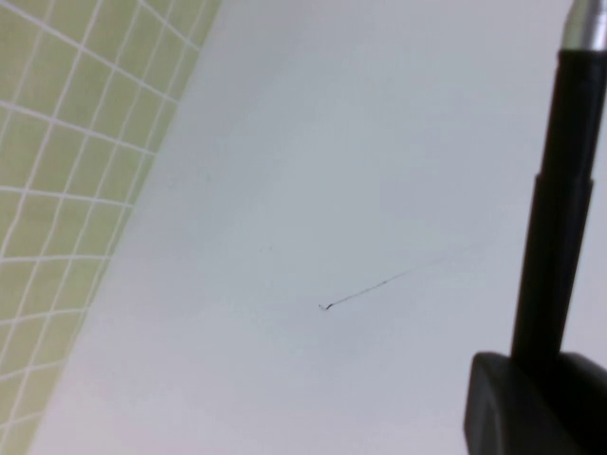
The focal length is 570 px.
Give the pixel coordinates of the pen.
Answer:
(560, 199)

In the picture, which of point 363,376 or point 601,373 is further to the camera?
point 363,376

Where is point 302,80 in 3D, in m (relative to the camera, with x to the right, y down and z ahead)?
(0.000, -0.133, 0.478)

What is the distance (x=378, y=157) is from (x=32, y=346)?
302 millimetres

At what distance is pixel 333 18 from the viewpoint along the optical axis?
478 millimetres

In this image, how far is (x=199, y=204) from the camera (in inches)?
18.94

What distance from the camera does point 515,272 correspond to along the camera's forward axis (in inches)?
16.64

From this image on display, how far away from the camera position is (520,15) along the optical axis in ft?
1.46

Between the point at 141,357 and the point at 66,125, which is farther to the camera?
the point at 141,357

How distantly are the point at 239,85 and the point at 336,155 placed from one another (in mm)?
104

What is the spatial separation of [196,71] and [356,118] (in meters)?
0.14

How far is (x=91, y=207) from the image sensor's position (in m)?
0.43

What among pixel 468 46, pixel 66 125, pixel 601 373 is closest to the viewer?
pixel 601 373

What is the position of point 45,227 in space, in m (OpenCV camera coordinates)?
(-0.172, -0.008, 0.390)

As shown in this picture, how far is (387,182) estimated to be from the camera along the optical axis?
454 millimetres

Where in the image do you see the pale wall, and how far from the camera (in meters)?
[314, 189], 0.464 meters

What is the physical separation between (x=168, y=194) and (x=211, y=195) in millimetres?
38

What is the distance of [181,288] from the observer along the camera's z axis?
1.554 ft

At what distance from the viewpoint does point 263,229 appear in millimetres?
468
